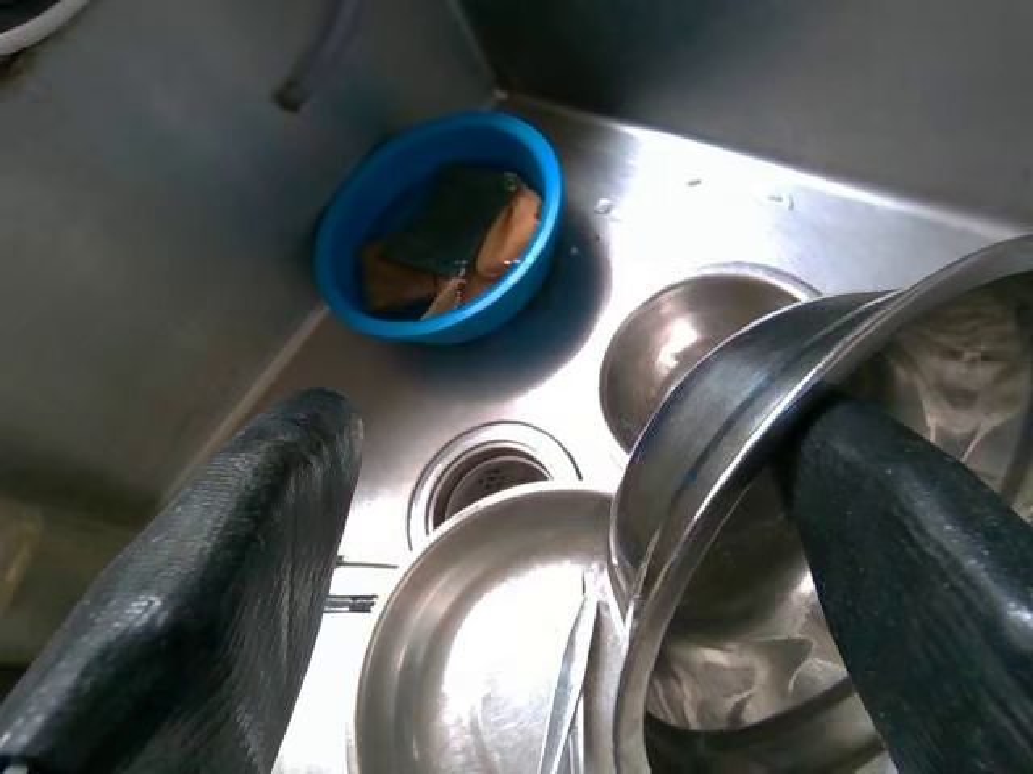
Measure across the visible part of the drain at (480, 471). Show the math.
Physical size ≈ 9.2 cm
Endpoints: (411, 500), (556, 441)
Size in the image = √((556 - 411)² + (500 - 441)²) = 157 px
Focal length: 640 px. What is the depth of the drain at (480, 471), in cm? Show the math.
Distance from the camera = focal length · physical size / size in the image = 640 · 9.2 / 157 = 37.5 cm
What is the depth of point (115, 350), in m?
0.358
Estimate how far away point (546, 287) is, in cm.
39.4
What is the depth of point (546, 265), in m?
0.373
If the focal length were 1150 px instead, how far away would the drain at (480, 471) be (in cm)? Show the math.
Distance from the camera = focal length · physical size / size in the image = 1150 · 9.2 / 157 = 67.4 cm
